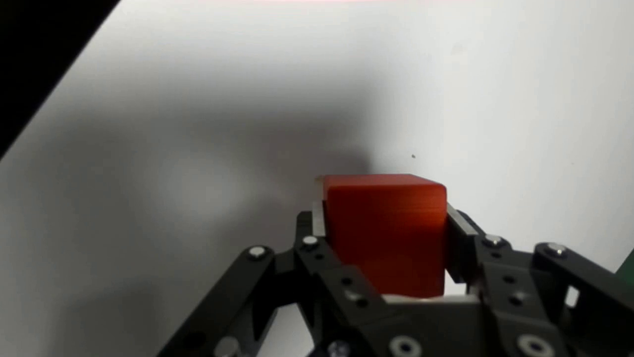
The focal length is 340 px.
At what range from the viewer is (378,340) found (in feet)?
0.236

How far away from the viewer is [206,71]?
189mm

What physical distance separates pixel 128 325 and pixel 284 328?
11.6 centimetres

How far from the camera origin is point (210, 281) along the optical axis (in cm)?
23.3

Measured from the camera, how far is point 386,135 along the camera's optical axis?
0.856 ft

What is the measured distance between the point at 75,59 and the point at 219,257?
0.139m

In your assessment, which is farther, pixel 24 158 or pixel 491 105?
pixel 491 105

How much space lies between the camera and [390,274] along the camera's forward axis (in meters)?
0.148

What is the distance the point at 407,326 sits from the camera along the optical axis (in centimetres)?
7.6

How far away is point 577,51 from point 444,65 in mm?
175

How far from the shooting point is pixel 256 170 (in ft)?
0.729

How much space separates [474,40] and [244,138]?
199 mm

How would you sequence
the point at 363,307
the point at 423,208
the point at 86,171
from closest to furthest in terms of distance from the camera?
the point at 363,307 → the point at 423,208 → the point at 86,171

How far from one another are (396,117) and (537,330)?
0.202m

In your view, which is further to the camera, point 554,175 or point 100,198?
point 554,175

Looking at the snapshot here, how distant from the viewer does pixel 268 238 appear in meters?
0.243

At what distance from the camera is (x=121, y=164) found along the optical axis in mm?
185

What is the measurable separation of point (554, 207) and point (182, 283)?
42.5cm

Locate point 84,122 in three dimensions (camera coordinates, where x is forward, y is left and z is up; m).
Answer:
(0.171, 0.115, 0.028)

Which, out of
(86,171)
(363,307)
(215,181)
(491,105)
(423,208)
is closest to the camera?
(363,307)

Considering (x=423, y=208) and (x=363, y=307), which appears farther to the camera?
(x=423, y=208)

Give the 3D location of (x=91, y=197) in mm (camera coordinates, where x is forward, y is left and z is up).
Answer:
(184, 119, -10)

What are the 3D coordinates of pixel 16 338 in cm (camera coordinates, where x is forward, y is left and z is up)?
(18.9, 16.5, -9.0)
